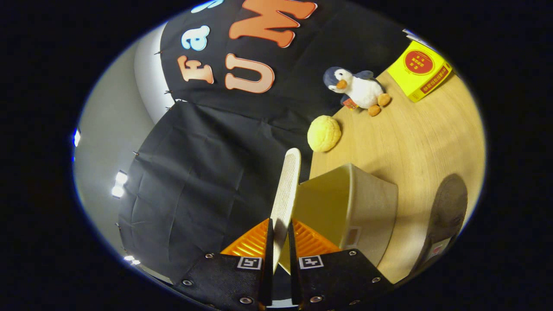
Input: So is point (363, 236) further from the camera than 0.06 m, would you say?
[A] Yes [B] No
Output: A
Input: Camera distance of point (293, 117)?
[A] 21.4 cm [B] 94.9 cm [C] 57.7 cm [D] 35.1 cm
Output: B
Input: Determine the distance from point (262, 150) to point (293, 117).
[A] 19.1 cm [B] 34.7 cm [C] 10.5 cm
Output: B
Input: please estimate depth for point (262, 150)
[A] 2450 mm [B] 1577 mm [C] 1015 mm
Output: C
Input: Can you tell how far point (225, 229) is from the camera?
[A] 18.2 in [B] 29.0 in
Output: B
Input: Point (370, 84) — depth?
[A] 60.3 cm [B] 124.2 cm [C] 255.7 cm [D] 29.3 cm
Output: D
